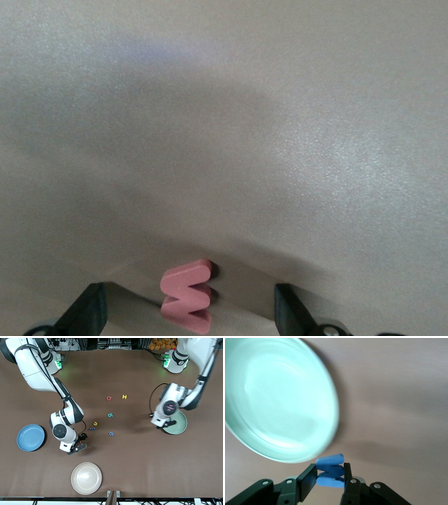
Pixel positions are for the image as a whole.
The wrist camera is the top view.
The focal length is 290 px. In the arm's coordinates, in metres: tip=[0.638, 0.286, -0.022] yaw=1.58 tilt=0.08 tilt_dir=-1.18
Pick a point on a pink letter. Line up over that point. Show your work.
Pink letter: at (187, 294)
Going straight down, the gripper lands at: (191, 286)
Error right in the image ~ 0.002 m
Error up in the image ~ 0.010 m (measured parallel to the ground, though from here the point appears below the landing spot)
Image right, in the arm's axes = (cos(yaw), sin(yaw)) = (cos(1.58), sin(1.58)) = (-0.009, 1.000)
Image up, in the arm's axes = (-sin(yaw), cos(yaw)) = (-1.000, -0.009)
Move = error right * image right + error up * image up = 0.002 * (-0.009, 1.000) + 0.010 * (-1.000, -0.009) = (-0.010, 0.002) m
New position = tip + move = (0.638, 0.286) + (-0.010, 0.002) = (0.628, 0.288) m
Length of the move = sqrt((-0.010)**2 + 0.002**2) = 0.010 m
Lined up before the move (within 0.02 m)? 0.010 < 0.02, so yes
